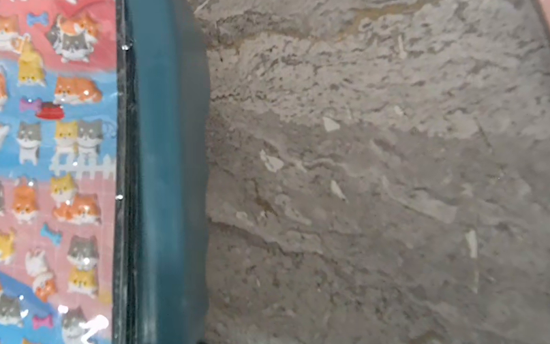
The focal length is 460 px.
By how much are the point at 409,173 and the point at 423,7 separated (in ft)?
0.141

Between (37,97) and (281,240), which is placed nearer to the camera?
(37,97)

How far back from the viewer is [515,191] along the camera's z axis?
135 mm

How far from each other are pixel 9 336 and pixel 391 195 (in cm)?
11.4

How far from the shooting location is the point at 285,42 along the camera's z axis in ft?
0.448

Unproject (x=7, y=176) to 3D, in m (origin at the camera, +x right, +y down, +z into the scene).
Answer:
(-0.076, 0.001, 0.119)

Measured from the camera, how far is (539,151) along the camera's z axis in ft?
0.439

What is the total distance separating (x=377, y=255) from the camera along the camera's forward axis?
13.9 cm

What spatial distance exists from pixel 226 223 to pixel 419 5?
0.263 feet

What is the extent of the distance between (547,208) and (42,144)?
133 mm

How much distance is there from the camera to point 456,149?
135 millimetres

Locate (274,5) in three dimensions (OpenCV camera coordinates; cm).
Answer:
(-0.1, -4.7, 13.6)

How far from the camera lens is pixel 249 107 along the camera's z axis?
0.457ft

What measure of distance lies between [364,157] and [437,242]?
0.028m

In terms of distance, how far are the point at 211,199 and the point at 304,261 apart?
0.104 feet

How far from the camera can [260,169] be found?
0.140 metres

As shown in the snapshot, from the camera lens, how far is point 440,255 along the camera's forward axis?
0.138m

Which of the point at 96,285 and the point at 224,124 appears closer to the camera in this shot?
the point at 96,285

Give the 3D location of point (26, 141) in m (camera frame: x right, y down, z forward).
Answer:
(-0.070, -0.008, 0.117)

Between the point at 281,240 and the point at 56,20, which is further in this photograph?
the point at 281,240

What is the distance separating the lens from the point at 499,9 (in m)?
0.132
